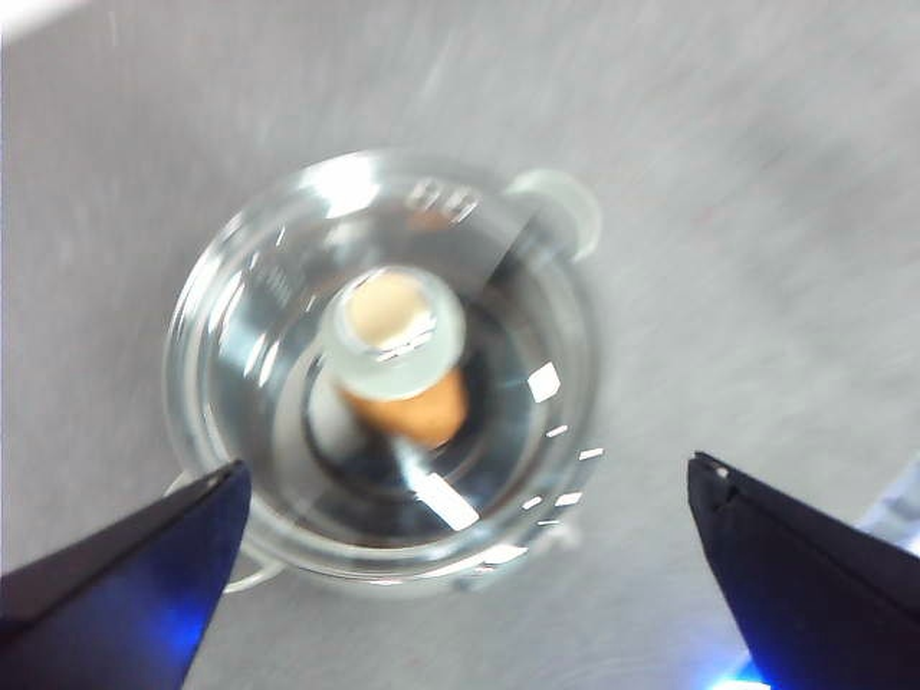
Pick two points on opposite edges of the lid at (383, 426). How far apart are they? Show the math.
Real size ≈ 23.5 cm
Endpoints: (369, 152), (392, 583)
Size in pixels = √((392 − 369)² + (583 − 152)²) = 432 px
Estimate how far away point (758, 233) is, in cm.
54.2
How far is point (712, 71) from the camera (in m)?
0.59
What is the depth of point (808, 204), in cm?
55.2
